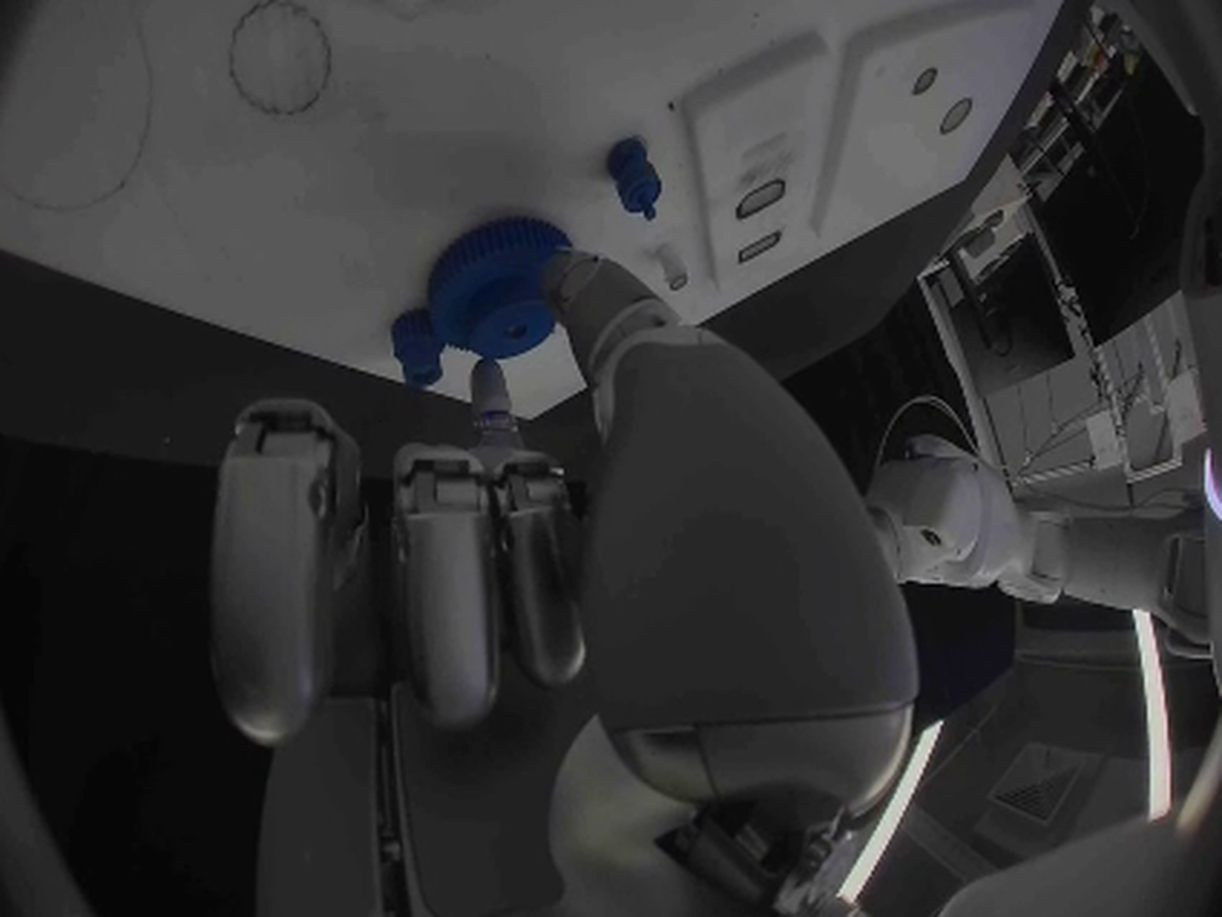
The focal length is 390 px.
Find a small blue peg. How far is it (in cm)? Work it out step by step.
Position in the image: (631, 171)
Edge pixels: (619, 145), (651, 215)
Size in pixels = sqrt((651 - 619)^2 + (215 - 145)^2) = 77 px
Actual size: about 2.2 cm
Depth = focal length * actual size / size in pixels = 390 * 2.2 / 77 = 11.1 cm
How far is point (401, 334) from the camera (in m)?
0.143
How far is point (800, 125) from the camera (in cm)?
11.6
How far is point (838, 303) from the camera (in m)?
0.347
